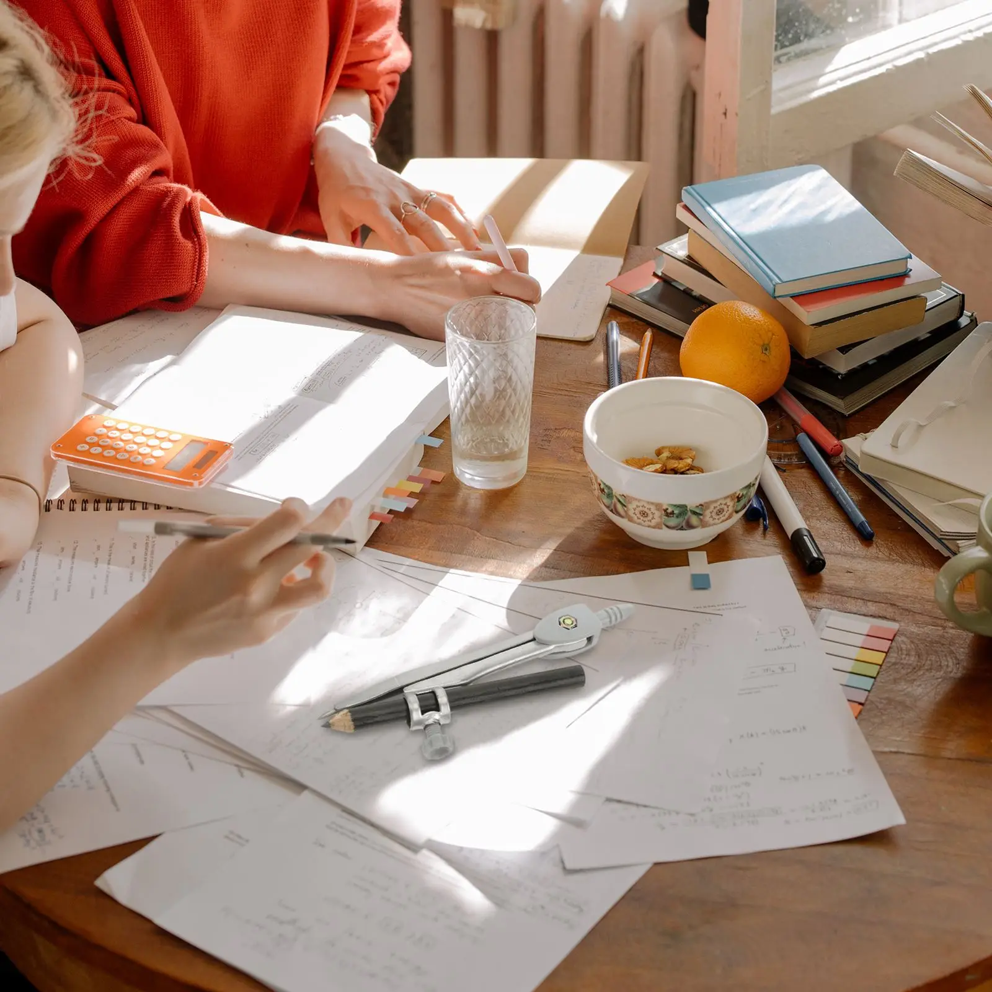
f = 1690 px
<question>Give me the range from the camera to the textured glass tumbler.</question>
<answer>43.6 in.</answer>
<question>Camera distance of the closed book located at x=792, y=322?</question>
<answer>46.9 in.</answer>
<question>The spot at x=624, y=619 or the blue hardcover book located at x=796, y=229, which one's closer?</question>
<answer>The spot at x=624, y=619.</answer>
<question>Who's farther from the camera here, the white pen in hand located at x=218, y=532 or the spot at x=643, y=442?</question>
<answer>The spot at x=643, y=442.</answer>
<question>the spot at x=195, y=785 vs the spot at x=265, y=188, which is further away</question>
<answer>The spot at x=265, y=188.</answer>
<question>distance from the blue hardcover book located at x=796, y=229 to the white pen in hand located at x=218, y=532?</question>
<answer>20.2 in.</answer>
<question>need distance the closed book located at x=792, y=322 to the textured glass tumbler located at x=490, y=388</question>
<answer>9.2 in.</answer>
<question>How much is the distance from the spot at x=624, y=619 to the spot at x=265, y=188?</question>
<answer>26.3 in.</answer>
